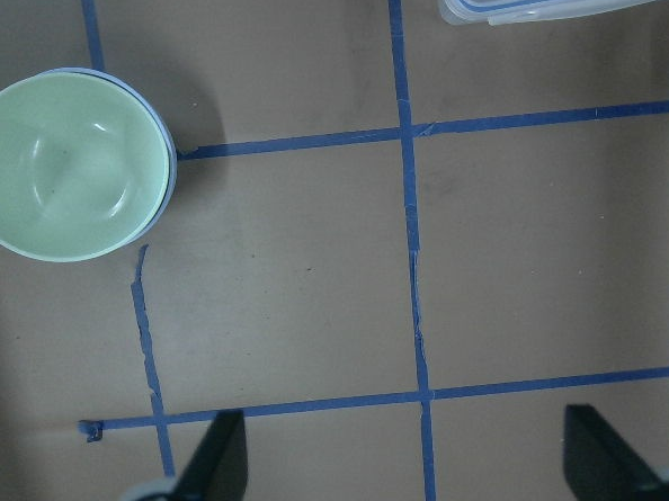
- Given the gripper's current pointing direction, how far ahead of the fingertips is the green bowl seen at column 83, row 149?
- about 0.277 meters
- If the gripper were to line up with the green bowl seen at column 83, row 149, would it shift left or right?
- left
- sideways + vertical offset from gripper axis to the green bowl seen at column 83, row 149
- 0.240 meters left, then 0.094 meters up
